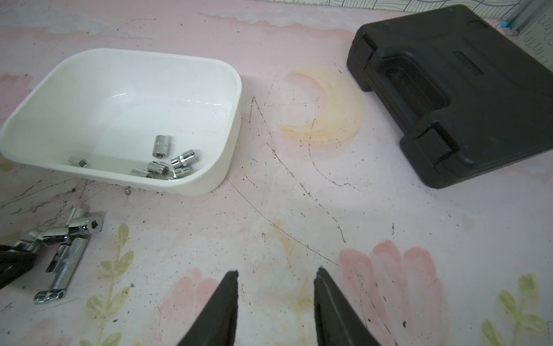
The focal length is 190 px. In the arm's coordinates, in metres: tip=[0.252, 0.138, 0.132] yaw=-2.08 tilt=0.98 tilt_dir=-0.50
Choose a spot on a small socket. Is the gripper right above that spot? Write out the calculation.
Small socket: pixel (160, 152)
Going straight down, the gripper lands at: (274, 284)
Error right in the picture ≈ -0.157 m
Error up in the picture ≈ 0.145 m
Picture right, in the arm's axes = (cos(yaw), sin(yaw)) = (cos(-2.08), sin(-2.08)) = (-0.487, -0.873)
Picture up, in the arm's axes = (-sin(yaw), cos(yaw)) = (0.873, -0.487)
Move = error right × picture right + error up × picture up = -0.157 × (-0.487, -0.873) + 0.145 × (0.873, -0.487) = (0.203, 0.066) m
New position = tip + move = (0.252, 0.138) + (0.203, 0.066) = (0.455, 0.204) m
Length of the move = √(0.203² + 0.066²) = 0.213 m
Lined up (within 0.02 m)? 0.213 ≥ 0.02, so no
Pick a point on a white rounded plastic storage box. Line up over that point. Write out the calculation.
White rounded plastic storage box: pixel (114, 97)
Going straight down, the gripper lands at: (274, 284)
Error right in the picture ≈ -0.256 m
Error up in the picture ≈ 0.236 m
Picture right, in the arm's axes = (cos(yaw), sin(yaw)) = (cos(-2.08), sin(-2.08)) = (-0.487, -0.873)
Picture up, in the arm's axes = (-sin(yaw), cos(yaw)) = (0.873, -0.487)
Move = error right × picture right + error up × picture up = -0.256 × (-0.487, -0.873) + 0.236 × (0.873, -0.487) = (0.331, 0.109) m
New position = tip + move = (0.252, 0.138) + (0.331, 0.109) = (0.583, 0.247) m
Length of the move = √(0.331² + 0.109²) = 0.348 m
Lined up to begin with (within 0.02 m)? 0.348 ≥ 0.02, so no
